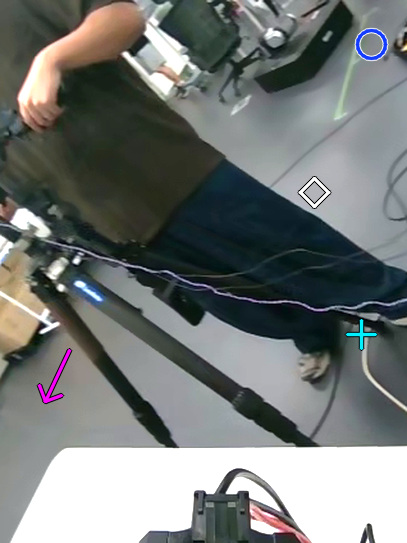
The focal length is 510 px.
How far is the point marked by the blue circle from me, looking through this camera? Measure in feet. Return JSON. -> {"estimate_ft": 9.0}
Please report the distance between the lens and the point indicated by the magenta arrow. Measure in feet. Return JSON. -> {"estimate_ft": 11.8}
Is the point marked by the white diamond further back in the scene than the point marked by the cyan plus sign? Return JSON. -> {"estimate": true}
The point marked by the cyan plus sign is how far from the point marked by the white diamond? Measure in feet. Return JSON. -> {"estimate_ft": 3.0}
